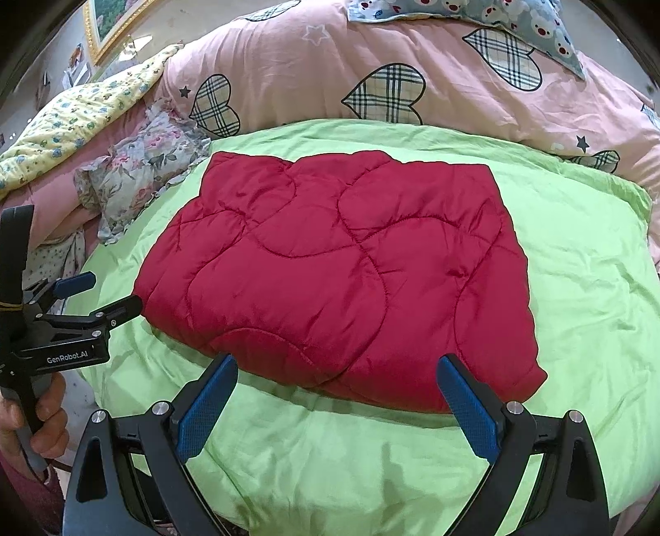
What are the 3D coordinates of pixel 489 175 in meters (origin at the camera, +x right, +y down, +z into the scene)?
(0.194, -0.132, 0.255)

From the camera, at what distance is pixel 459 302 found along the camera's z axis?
0.189 m

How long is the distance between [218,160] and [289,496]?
449 millimetres

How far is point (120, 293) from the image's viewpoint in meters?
0.330

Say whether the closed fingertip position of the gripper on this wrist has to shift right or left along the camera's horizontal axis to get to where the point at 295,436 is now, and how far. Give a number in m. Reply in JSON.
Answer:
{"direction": "left", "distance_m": 0.037}

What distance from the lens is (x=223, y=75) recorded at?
0.425 metres

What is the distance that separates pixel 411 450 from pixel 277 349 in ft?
0.482

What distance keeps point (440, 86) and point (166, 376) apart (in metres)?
0.666

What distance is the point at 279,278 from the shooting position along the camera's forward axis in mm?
214

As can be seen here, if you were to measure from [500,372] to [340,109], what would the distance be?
0.553m

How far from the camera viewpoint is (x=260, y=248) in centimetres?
24.0

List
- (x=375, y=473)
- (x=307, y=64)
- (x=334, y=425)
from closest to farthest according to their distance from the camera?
(x=375, y=473) → (x=334, y=425) → (x=307, y=64)

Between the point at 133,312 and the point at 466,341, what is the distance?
1.137ft

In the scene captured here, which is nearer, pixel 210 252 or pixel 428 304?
pixel 428 304

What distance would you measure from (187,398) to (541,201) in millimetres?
506

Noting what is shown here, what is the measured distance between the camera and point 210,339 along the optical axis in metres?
0.223

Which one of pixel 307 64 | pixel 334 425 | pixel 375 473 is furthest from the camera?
pixel 307 64

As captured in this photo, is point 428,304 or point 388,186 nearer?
point 428,304

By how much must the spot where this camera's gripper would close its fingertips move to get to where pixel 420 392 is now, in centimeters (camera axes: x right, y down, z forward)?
(6.2, 4.4, 3.6)

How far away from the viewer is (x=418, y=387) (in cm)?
16.6

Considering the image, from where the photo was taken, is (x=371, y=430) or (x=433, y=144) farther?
(x=433, y=144)

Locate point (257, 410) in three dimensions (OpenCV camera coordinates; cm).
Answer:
(-7.9, 13.5, 23.6)

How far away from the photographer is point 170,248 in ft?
0.904

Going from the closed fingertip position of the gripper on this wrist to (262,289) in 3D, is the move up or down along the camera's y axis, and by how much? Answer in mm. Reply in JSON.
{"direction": "up", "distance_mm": 30}

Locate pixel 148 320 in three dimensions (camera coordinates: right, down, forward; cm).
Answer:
(-23.1, 4.9, 25.6)

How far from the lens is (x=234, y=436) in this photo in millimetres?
219

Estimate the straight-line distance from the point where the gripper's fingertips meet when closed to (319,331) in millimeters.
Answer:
59
